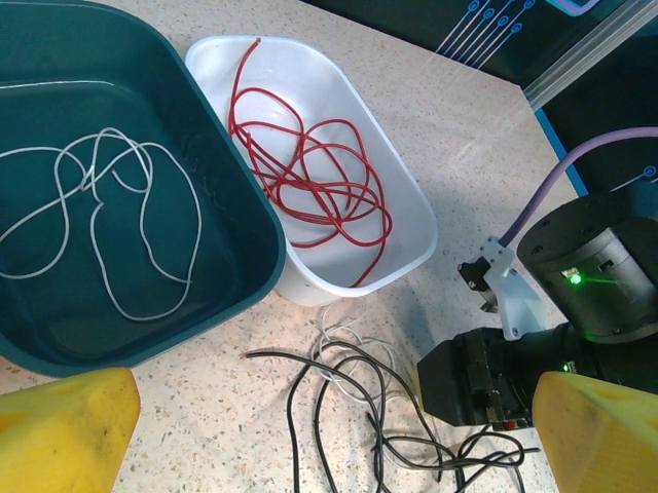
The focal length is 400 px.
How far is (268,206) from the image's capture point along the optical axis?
0.882 ft

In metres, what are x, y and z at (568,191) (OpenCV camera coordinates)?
(0.414, -0.094, 0.687)

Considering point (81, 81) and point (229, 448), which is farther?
point (81, 81)

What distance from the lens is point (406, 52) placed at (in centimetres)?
62.4

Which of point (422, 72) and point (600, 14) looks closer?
point (422, 72)

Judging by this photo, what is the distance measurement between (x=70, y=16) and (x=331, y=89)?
22.2 cm

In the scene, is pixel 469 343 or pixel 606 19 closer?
pixel 469 343

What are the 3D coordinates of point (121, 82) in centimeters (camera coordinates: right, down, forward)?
(-16.9, -13.3, 32.3)

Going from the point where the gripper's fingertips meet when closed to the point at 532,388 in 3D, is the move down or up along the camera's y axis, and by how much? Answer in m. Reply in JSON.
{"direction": "down", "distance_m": 0.056}

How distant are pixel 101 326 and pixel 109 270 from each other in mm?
38

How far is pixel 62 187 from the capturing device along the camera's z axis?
273 mm

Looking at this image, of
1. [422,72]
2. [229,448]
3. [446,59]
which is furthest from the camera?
[446,59]

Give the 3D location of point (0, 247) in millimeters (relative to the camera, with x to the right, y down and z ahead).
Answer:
(-199, 1, 240)

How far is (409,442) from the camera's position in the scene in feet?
1.055

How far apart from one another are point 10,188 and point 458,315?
0.390 meters

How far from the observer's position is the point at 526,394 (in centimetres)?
25.6

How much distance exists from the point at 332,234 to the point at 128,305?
0.181m

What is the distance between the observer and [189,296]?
0.282 meters

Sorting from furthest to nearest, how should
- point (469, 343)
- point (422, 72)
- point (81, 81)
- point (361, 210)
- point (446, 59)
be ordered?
point (446, 59) → point (422, 72) → point (361, 210) → point (81, 81) → point (469, 343)

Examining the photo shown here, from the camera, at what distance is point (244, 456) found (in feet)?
0.847

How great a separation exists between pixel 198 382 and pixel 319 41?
0.445 m

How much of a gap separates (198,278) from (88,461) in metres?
0.219

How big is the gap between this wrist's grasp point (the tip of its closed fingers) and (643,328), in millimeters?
179

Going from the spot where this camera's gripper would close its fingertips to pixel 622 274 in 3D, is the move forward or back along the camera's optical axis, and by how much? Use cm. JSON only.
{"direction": "forward", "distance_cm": 9.3}

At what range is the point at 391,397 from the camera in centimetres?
33.1

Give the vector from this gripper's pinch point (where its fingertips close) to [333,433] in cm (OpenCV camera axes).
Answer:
(0.2, 10.4, 20.0)

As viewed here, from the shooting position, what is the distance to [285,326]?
1.031 feet
